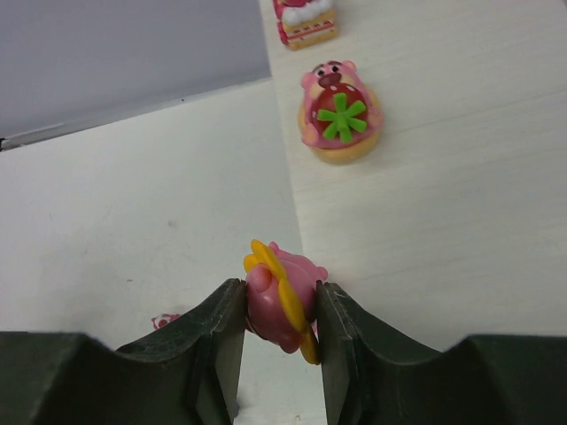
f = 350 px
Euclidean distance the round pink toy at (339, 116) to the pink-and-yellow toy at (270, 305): 107 millimetres
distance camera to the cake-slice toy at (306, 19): 238 millimetres
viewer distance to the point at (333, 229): 214 millimetres
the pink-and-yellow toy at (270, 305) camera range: 124 millimetres
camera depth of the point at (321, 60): 249 millimetres
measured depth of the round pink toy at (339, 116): 182 millimetres
